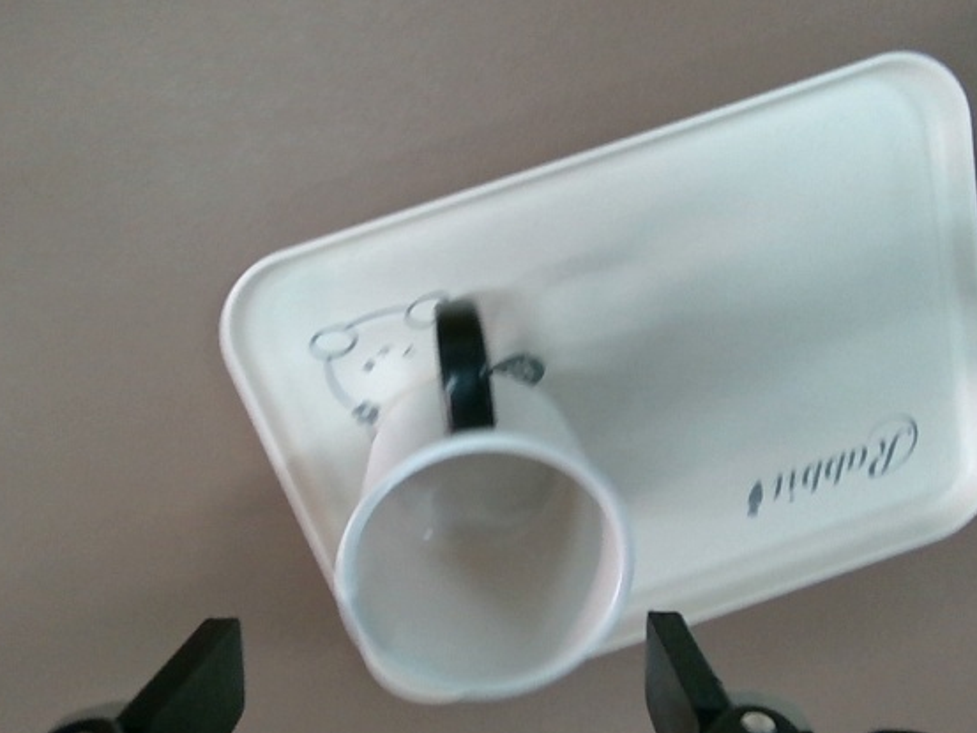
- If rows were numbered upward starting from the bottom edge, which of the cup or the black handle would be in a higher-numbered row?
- The black handle
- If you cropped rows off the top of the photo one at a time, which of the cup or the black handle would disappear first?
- The black handle
